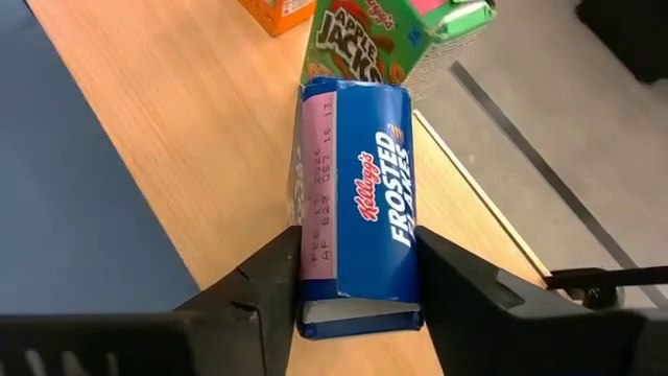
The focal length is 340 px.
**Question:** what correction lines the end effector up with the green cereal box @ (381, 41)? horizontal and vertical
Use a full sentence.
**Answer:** Centering the claw on the green cereal box means moving it 0.5 inches right and 2.5 inches up.

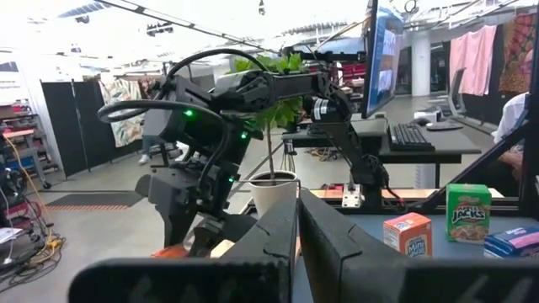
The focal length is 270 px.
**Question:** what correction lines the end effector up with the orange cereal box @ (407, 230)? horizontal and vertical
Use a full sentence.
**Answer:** Centering the claw on the orange cereal box @ (407, 230) means moving it 8.4 inches right and 8.6 inches down.

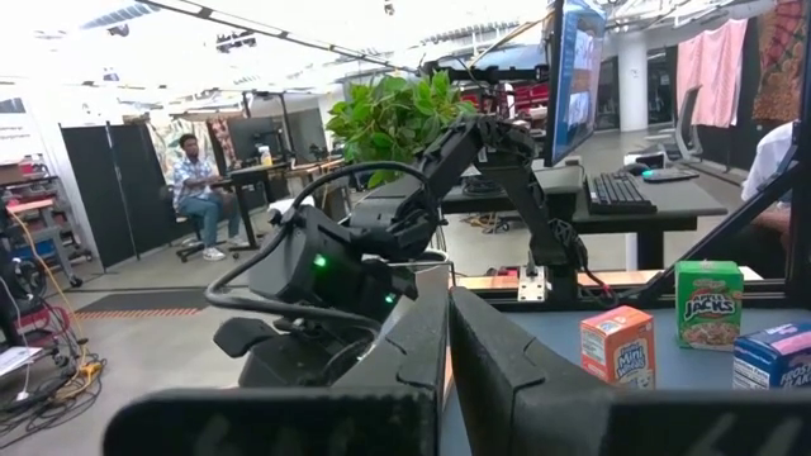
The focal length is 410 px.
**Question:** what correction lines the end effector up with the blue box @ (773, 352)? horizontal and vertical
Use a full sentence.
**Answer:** Centering the claw on the blue box @ (773, 352) means moving it 12.8 inches right and 7.0 inches down.

